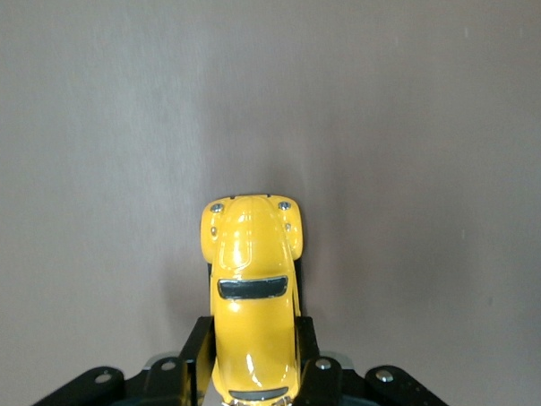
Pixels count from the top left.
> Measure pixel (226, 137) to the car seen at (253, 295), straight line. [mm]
76
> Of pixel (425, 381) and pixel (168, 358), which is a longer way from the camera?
pixel (425, 381)
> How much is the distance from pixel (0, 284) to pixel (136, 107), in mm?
110
